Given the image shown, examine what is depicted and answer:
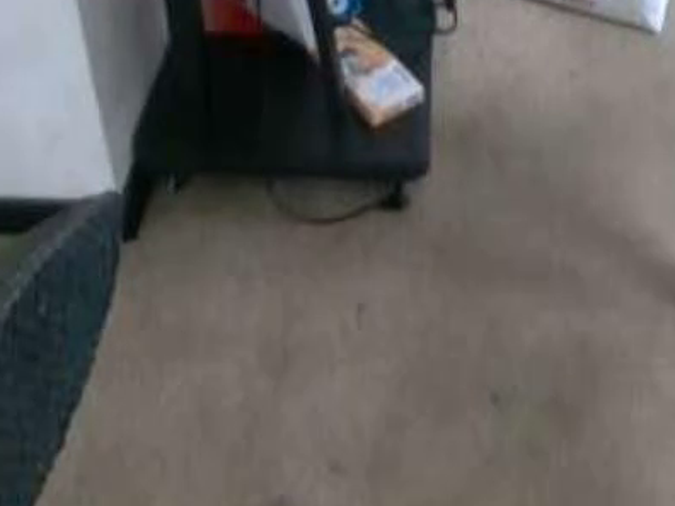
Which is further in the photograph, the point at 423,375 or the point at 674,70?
the point at 674,70

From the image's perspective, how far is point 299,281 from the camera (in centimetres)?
110.5

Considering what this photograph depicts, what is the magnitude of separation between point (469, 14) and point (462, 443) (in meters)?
0.728

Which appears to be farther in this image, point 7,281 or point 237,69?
point 237,69

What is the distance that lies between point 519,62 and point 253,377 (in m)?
0.659

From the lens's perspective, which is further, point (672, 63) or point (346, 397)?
point (672, 63)

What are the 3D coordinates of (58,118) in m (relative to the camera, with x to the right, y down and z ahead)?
(-0.356, -0.130, 1.076)

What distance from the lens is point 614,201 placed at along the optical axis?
3.860ft

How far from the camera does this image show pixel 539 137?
126.7 centimetres

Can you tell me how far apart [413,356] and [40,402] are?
94.1cm

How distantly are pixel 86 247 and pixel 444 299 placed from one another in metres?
0.989

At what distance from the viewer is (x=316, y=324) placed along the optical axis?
41.88 inches

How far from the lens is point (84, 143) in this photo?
3.585 feet

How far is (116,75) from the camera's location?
3.656 ft

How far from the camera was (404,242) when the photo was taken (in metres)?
1.140

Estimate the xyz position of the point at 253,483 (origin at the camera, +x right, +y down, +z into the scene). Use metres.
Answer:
(-0.091, 0.190, 0.931)

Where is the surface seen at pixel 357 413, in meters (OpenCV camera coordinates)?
(0.025, 0.141, 0.980)

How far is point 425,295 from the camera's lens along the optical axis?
3.556ft

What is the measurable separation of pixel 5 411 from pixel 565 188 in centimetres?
117.0

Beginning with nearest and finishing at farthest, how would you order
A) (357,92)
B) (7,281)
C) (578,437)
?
1. (7,281)
2. (578,437)
3. (357,92)

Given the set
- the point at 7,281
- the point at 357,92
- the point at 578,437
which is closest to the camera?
the point at 7,281

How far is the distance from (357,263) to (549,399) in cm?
29.3

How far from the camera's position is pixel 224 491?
3.043 ft
